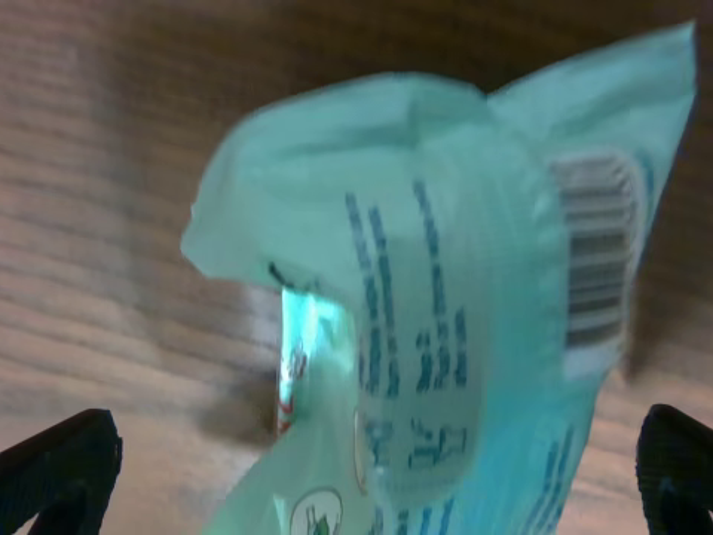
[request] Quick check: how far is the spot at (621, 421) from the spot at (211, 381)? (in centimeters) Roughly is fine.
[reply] 9 centimeters.
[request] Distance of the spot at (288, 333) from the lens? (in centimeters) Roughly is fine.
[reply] 10 centimeters.
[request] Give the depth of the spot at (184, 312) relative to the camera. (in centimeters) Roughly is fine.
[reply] 10 centimeters.
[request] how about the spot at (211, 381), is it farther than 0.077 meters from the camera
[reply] Yes.
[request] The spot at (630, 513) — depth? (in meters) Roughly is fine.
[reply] 0.12 meters.
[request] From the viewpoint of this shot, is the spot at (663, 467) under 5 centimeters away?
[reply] No.
